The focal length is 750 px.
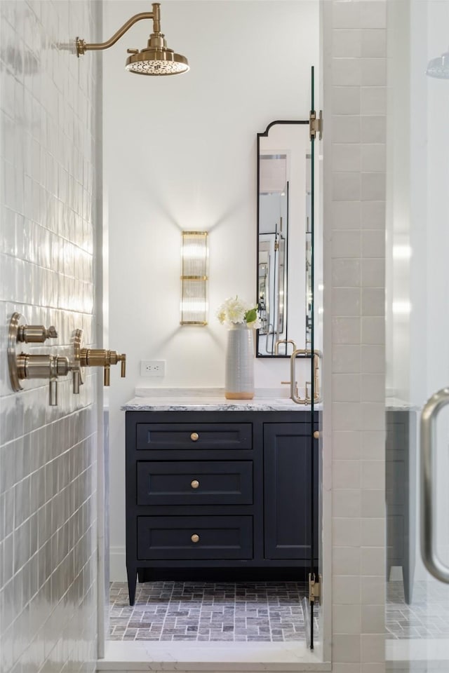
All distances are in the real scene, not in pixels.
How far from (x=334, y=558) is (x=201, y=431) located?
1.01 metres

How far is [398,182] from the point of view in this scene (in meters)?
1.84

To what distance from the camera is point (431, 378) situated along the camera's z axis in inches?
61.6

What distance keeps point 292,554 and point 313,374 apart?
1.17 m

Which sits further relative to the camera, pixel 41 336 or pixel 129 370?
pixel 129 370

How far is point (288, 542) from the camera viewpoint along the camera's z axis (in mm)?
3320

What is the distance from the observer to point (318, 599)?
2537 mm

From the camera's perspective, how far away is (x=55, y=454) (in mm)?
1888

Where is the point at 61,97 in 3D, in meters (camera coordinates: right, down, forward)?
(-0.42, -0.62, 1.96)

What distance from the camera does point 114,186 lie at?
382 centimetres

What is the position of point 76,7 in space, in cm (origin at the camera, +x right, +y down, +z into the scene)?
(-43, -95, 218)

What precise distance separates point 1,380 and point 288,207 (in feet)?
8.68

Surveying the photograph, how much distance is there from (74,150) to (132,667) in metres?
1.67

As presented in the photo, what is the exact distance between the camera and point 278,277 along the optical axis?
3832mm

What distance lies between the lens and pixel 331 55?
245 cm

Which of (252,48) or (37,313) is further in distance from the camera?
(252,48)

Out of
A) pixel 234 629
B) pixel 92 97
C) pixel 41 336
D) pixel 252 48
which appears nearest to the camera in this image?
pixel 41 336

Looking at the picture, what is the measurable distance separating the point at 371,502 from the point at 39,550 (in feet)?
3.89

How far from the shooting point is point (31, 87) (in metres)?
1.64

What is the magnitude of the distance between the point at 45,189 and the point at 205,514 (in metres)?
1.92

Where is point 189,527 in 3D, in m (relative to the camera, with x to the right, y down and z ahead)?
(-0.15, 0.83, 3.28)

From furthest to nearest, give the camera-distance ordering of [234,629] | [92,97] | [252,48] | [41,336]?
[252,48] → [234,629] → [92,97] → [41,336]

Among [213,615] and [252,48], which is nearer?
[213,615]
